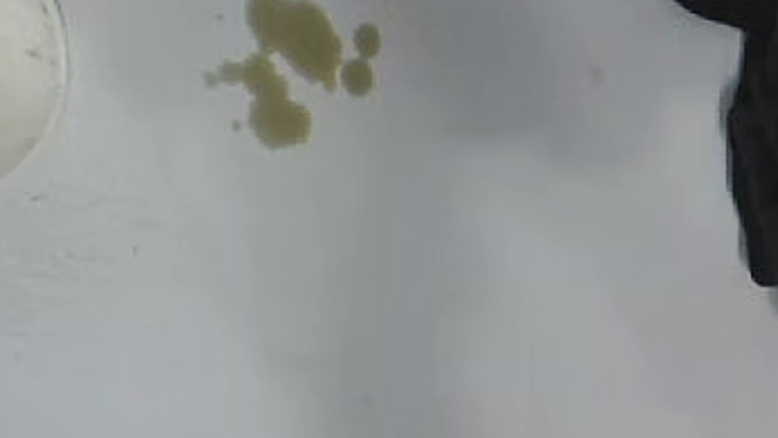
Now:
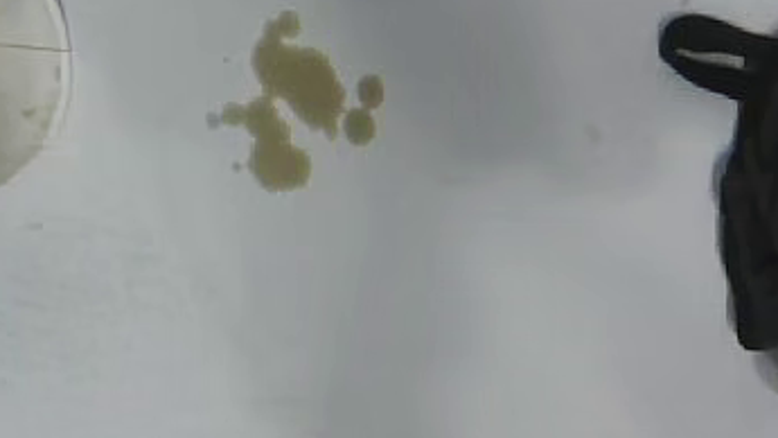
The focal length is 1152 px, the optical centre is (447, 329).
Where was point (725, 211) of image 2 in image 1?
[733, 145]
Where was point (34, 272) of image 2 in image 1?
[40, 243]
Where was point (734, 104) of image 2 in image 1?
[738, 34]
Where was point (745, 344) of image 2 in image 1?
[758, 280]
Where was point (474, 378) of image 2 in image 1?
[486, 328]
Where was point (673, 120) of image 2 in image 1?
[676, 55]
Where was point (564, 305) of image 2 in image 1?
[573, 251]
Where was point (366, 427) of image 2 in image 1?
[379, 384]
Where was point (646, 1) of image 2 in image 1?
out of view
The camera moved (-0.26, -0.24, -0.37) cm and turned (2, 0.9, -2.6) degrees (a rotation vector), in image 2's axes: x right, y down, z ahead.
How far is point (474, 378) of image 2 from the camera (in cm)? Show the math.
In image 1: (486, 328)
Lens distortion: small
Without the rotation = (486, 328) rotated by (-2, -0.9, 2.6) degrees = (467, 370)
Shift in y = 370 - 378 = -8 px, too small to triangulate
Depth by eye: about 34.3 cm
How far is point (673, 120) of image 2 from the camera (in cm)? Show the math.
In image 1: (676, 55)
Lens distortion: small
Without the rotation = (676, 55) rotated by (-2, -0.9, 2.6) degrees = (667, 108)
Shift in y = 108 - 120 = -12 px
Pixels from centre = 108 - 329 = -221 px
Depth = (focal length * move down - pixels from centre * move ahead) / shift = (1152 * (-0.24) - (-221) * (-0.37)) / (-12) = (-276.48 - 81.77) / (-12) = -358.25 / (-12) = 29.9 cm
